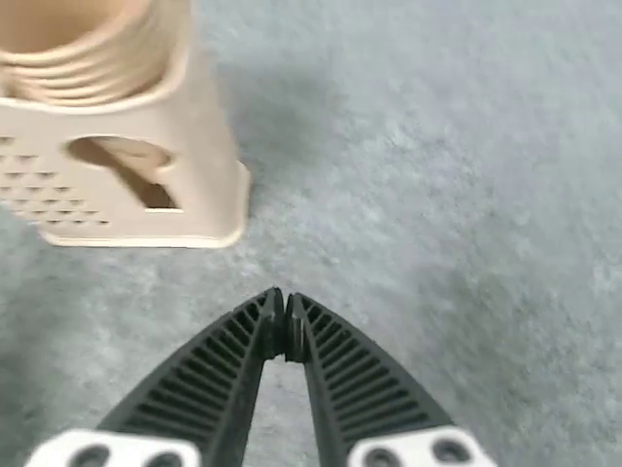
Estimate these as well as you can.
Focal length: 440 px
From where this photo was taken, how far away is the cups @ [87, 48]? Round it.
around 15 cm
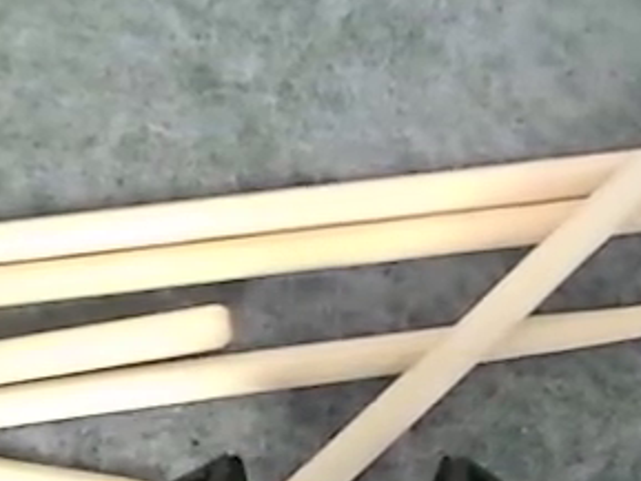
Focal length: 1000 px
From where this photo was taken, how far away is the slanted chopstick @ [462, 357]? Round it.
around 13 cm
